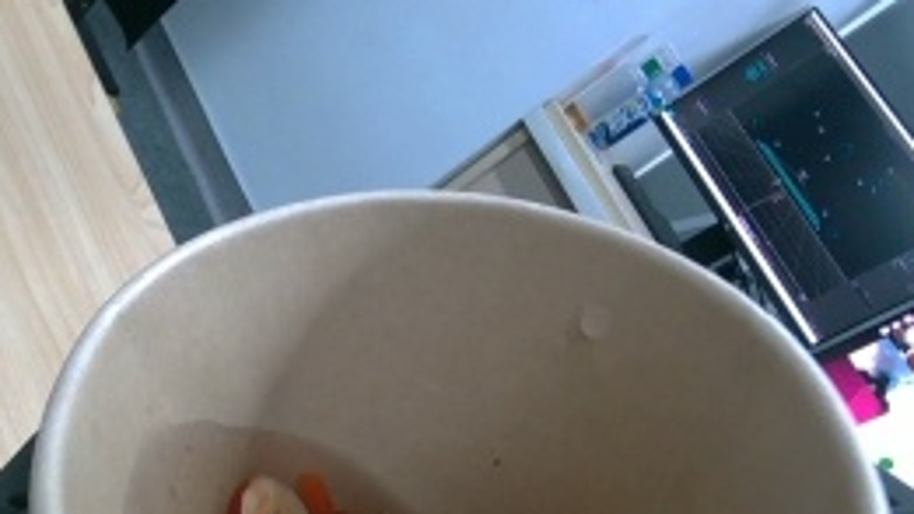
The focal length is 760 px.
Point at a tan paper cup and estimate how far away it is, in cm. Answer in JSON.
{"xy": [544, 400], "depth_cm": 10.8}
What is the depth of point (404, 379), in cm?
11.4
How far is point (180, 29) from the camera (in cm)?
173.7
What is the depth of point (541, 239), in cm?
9.6
